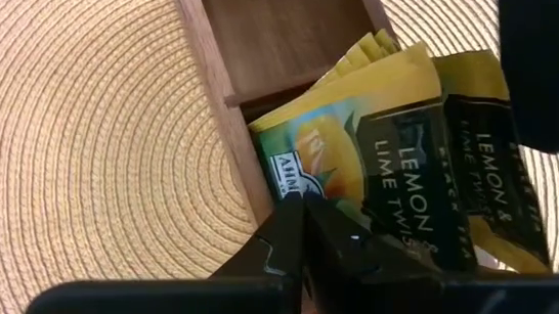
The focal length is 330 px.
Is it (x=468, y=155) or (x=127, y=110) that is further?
(x=127, y=110)

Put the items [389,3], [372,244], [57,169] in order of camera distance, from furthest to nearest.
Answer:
[389,3]
[57,169]
[372,244]

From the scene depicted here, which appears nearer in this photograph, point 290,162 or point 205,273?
point 290,162

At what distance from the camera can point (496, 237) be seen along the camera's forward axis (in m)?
0.089

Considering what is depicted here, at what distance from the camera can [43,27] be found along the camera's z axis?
6.48 inches

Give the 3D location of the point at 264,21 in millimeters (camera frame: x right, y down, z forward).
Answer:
(-8, -69, 168)

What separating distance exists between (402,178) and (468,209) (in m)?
0.021

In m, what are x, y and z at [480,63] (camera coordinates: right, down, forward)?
(0.051, -0.023, 0.083)

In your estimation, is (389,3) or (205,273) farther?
(389,3)

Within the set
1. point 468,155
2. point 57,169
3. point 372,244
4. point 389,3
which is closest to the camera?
point 372,244

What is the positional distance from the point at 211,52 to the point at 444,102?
82mm

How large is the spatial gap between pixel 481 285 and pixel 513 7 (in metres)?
0.056

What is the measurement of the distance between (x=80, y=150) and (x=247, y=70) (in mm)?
89

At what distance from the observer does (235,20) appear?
0.546 feet

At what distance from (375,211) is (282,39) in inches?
4.23

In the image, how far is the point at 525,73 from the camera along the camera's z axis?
0.221ft

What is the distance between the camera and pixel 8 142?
5.98 inches

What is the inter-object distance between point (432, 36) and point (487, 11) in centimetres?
4.3

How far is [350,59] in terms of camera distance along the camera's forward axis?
9.8cm

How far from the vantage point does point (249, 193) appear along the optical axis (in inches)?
4.44

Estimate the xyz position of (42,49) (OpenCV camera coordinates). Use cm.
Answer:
(-11.7, -5.3, 16.1)

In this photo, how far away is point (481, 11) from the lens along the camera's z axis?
20.2 centimetres

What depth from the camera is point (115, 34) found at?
168mm
